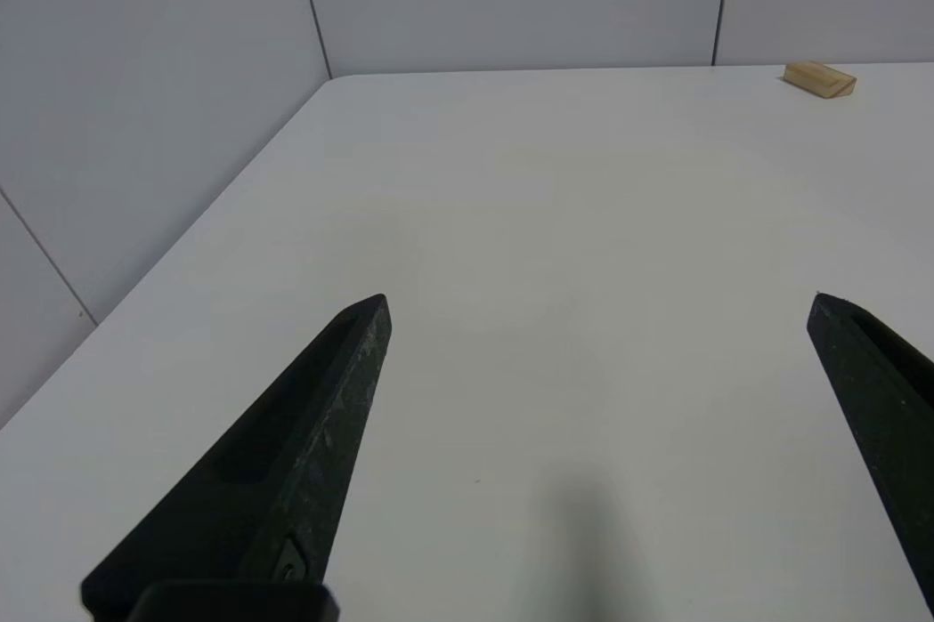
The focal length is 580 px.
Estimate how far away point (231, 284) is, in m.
0.352
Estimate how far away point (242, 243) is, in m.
0.384
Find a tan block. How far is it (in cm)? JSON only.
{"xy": [820, 79], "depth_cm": 52.1}
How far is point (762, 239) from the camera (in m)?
0.366
